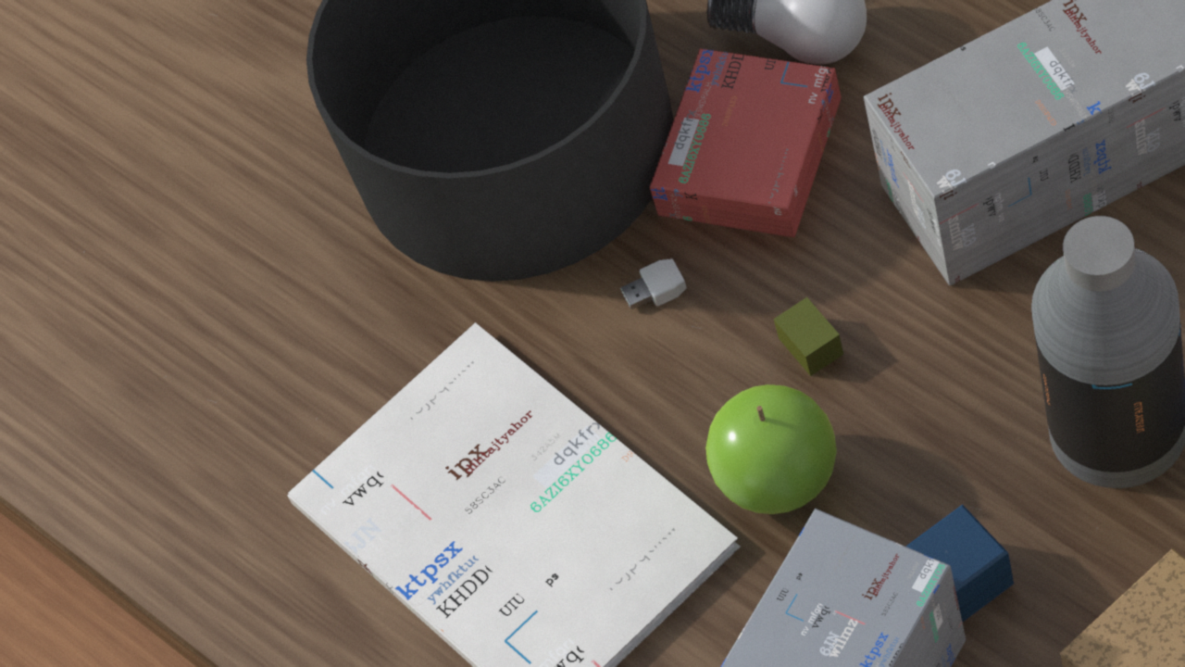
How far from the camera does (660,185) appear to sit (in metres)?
1.632

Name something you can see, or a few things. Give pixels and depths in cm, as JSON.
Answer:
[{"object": "cube", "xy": [967, 559], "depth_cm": 148.4}, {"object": "box", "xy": [746, 143], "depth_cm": 163.5}]

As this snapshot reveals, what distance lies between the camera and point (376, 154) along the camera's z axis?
1.704 m

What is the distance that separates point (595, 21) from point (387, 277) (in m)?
0.176

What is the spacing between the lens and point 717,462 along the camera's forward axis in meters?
1.524

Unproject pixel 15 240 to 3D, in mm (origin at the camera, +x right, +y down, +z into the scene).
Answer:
(-300, -48, 1723)

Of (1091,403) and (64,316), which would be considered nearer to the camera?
(1091,403)

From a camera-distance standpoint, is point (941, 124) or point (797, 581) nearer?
point (797, 581)

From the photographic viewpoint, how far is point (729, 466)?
151.8 cm

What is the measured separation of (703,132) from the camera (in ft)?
5.394

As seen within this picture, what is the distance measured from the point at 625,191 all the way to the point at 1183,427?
30.1 centimetres

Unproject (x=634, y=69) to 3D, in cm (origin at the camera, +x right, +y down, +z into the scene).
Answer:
(2.0, -12.7, 158.8)

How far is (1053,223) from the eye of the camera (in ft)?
5.246

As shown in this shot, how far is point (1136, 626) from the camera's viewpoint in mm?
1456

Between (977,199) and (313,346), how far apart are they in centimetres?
34.1

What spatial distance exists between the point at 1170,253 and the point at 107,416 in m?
0.529

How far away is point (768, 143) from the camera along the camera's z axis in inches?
64.29

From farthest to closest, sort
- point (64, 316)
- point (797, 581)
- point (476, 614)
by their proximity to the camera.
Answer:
1. point (64, 316)
2. point (476, 614)
3. point (797, 581)
